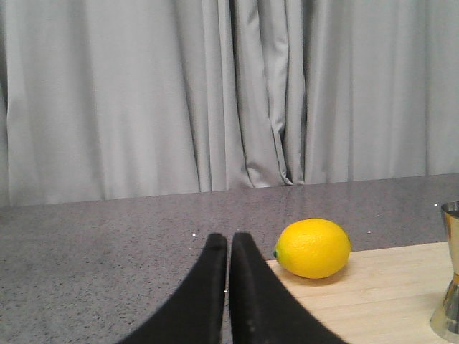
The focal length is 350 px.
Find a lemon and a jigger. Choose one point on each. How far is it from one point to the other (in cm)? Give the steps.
Lemon: pixel (313, 247), depth: about 38.1 cm
Jigger: pixel (445, 318), depth: about 31.7 cm
Difference in the image plane: about 11.3 cm
Depth difference = 38.1 - 31.7 = 6.4 cm
Distance = sqrt(difference in the image plane^2 + depth difference^2) = sqrt(11.3^2 + 6.4^2) = 13.0 cm
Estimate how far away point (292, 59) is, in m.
0.70
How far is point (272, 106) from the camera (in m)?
0.72
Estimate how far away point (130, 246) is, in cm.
53.6
